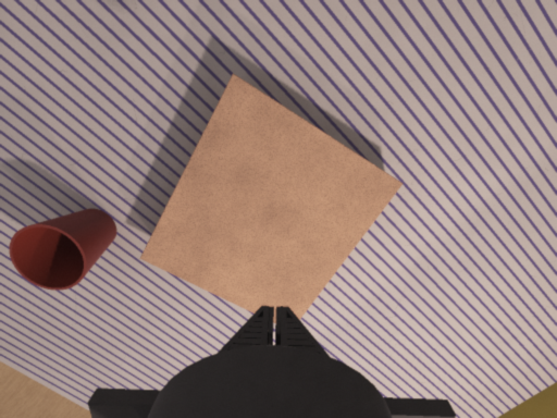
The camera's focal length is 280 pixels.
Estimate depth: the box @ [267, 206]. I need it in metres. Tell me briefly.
The camera sees the box @ [267, 206] at a depth of 0.324 metres.
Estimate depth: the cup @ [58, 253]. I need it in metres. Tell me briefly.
The camera sees the cup @ [58, 253] at a depth of 0.352 metres.
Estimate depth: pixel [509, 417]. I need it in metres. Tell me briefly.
The camera sees pixel [509, 417] at a depth of 0.510 metres.
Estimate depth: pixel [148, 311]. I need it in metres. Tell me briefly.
The camera sees pixel [148, 311] at a depth of 0.432 metres.
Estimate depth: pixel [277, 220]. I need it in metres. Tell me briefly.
The camera sees pixel [277, 220] at a depth of 0.330 metres.
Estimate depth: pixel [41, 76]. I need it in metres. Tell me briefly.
The camera sees pixel [41, 76] at a depth of 0.325 metres.
